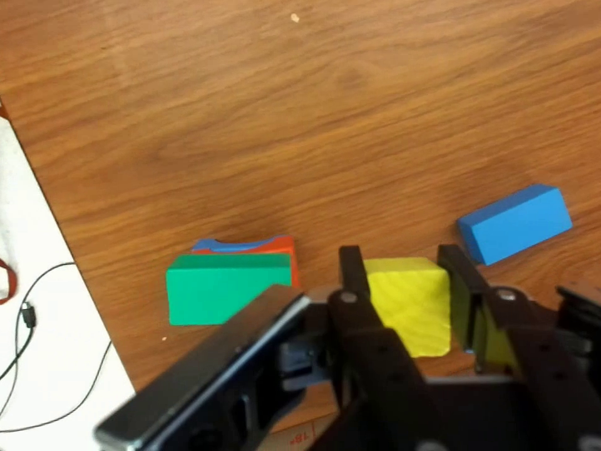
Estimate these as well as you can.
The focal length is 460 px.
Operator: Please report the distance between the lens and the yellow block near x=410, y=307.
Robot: It's roughly 15.6 cm from the lens.
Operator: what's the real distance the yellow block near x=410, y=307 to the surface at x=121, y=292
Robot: Looks like 22.8 cm.
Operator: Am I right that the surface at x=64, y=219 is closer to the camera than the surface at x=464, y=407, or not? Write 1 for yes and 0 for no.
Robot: 0
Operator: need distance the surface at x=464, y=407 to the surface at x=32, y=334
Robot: About 123.3 cm.
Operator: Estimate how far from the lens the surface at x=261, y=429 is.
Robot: Approximately 10.8 cm.
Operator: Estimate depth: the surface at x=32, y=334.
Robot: Its depth is about 111.0 cm.
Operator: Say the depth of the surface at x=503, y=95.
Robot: Around 29.2 cm.
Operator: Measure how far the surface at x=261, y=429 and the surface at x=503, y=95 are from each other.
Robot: Approximately 26.8 cm.
